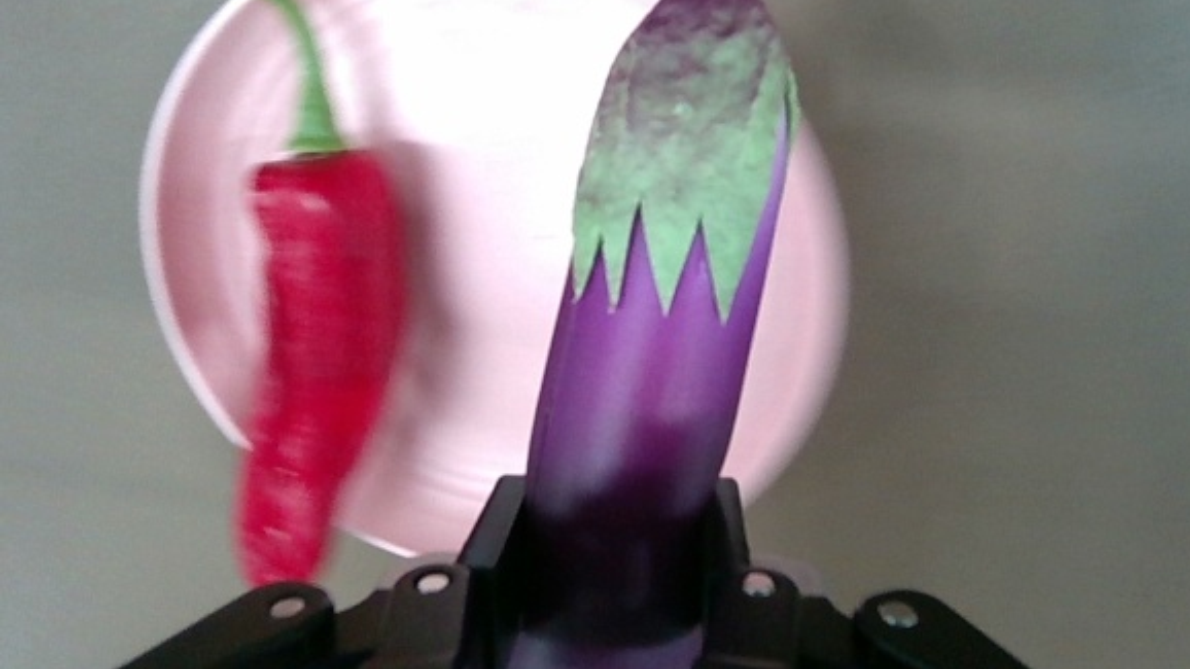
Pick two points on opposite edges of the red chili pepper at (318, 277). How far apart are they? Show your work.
True span ≈ 15.3 cm
Endpoints: (314, 40), (324, 555)
Apparent span = sqrt((324 - 314)^2 + (555 - 40)^2) = 515 px
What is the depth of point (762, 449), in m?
0.234
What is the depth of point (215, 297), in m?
0.244
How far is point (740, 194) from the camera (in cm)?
12.5
